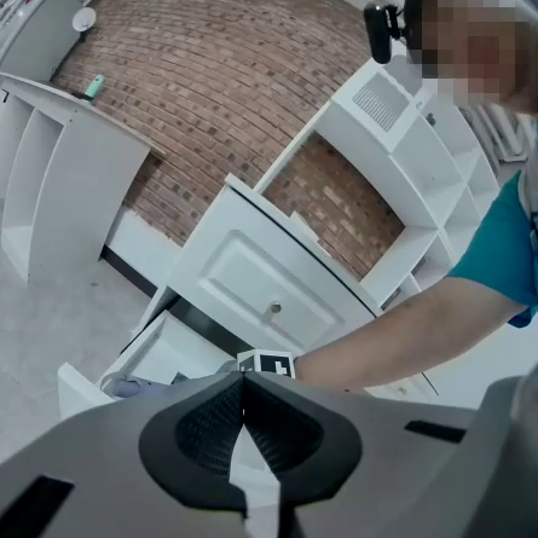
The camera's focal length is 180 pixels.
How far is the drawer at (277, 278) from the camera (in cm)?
35.2
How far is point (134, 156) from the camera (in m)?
0.663
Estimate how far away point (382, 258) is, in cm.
90.1
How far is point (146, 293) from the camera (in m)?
1.059
